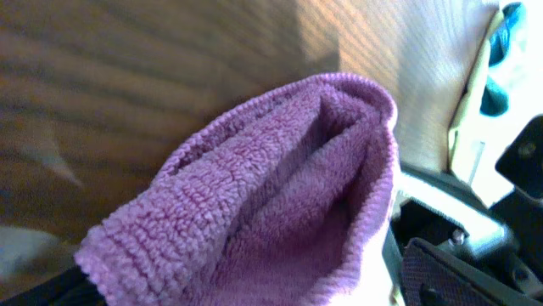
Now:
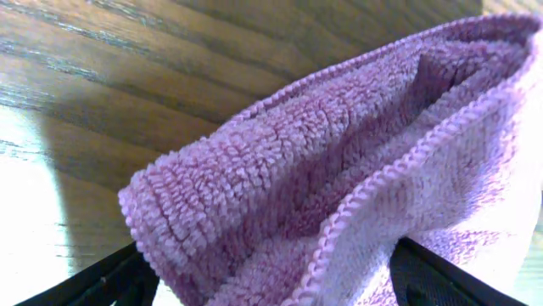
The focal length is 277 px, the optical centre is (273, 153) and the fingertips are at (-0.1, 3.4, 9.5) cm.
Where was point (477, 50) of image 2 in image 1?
[354, 107]
